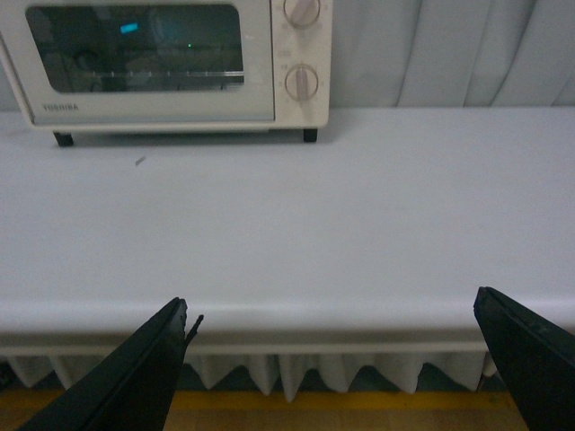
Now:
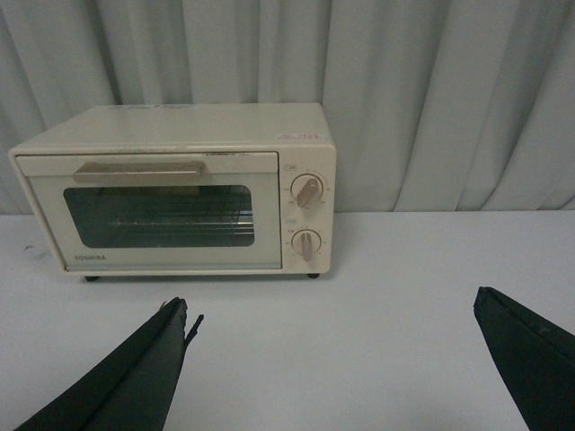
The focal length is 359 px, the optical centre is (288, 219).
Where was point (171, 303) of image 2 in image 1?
on the gripper
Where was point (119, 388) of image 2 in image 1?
on the gripper
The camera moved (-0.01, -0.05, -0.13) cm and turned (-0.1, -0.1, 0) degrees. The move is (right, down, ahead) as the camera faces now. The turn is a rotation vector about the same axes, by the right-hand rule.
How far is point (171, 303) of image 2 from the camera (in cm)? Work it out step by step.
In image 1: it moves with the camera, so can't triangulate
Estimated depth ≈ 9.6 cm
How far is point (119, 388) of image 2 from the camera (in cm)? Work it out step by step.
In image 1: it moves with the camera, so can't triangulate
Estimated depth ≈ 7.2 cm
